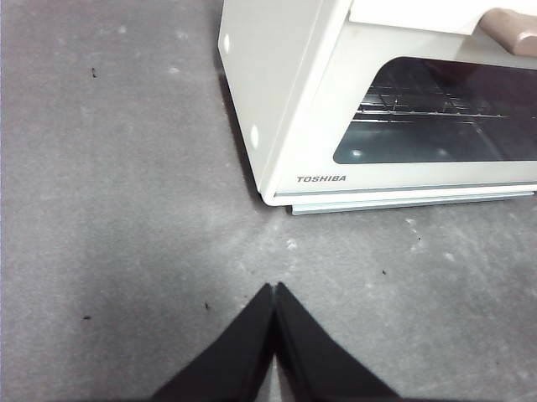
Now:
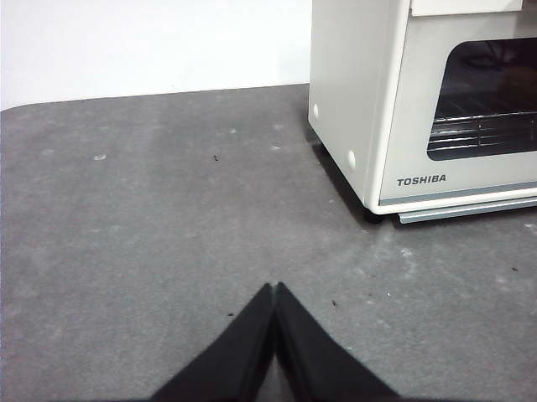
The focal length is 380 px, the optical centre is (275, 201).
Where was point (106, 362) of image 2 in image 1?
out of view
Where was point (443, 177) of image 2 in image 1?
[343, 178]
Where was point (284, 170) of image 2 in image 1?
[180, 109]
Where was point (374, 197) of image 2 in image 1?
[270, 190]
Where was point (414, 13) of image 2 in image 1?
[352, 18]
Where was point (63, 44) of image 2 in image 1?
out of view
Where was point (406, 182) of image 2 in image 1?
[306, 180]
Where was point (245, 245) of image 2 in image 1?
[116, 219]
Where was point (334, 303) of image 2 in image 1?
[206, 306]
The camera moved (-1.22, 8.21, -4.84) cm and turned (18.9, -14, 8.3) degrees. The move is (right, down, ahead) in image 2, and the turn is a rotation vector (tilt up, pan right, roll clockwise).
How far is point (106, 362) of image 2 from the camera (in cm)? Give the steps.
In image 1: out of view, so can't triangulate
Depth by eye: about 23.9 cm
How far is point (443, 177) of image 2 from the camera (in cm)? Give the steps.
In image 1: (343, 178)
Lens distortion: small
Corrected for the turn = (343, 178) rotated by (-18.9, 14, -8.3) degrees = (455, 291)
Disparity in y = 291 - 177 = 114 px
Pixels from centre = 291 - 201 = 90 px
Depth = (focal length * move down - pixels from centre * move ahead) / disparity = (380 * 8.21 - 90 * (-4.84)) / 114 = (3119.8 - (-435.6)) / 114 = 3555.4 / 114 = 31.2 cm
